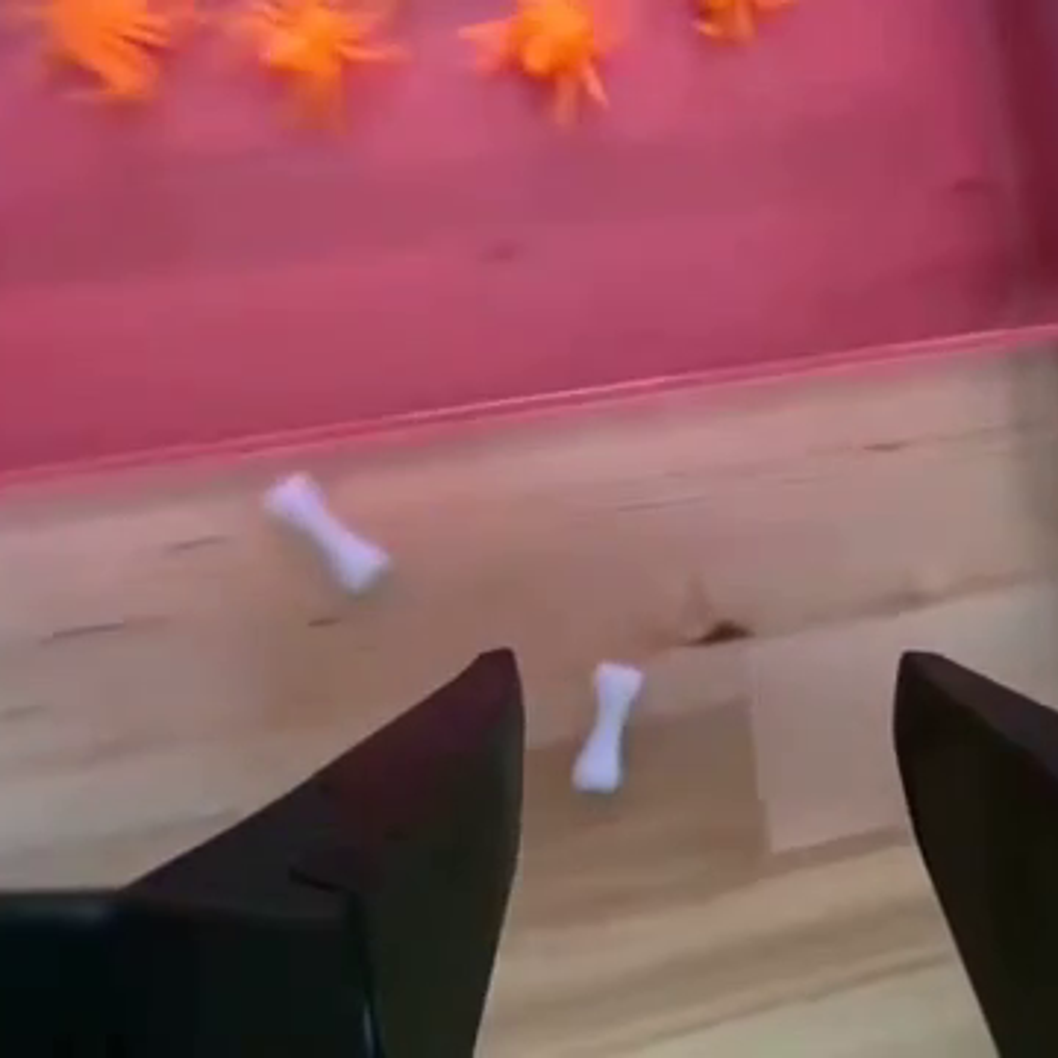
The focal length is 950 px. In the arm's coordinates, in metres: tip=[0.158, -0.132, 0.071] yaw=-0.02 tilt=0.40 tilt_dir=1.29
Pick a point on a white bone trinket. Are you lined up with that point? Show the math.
White bone trinket: at (603, 724)
Going straight down, the gripper lands at: (641, 629)
Offset right in the image ≈ -0.008 m
Offset up in the image ≈ -0.018 m
Image right, in the arm's axes = (cos(yaw), sin(yaw)) = (cos(-0.02), sin(-0.02)) = (1.000, -0.020)
Image up, in the arm's axes = (-sin(yaw), cos(yaw)) = (0.020, 1.000)
Move = offset right × image right + offset up × image up = -0.008 × (1.000, -0.020) + (-0.018) × (0.020, 1.000) = (-0.008, -0.018) m
Goal = tip + move = (0.158, -0.132) + (-0.008, -0.018) = (0.150, -0.150) m
Length of the move = √((-0.008)² + (-0.018)²) = 0.01970 m
Lined up (within 0.02 m)? 0.01970 < 0.02, so yes
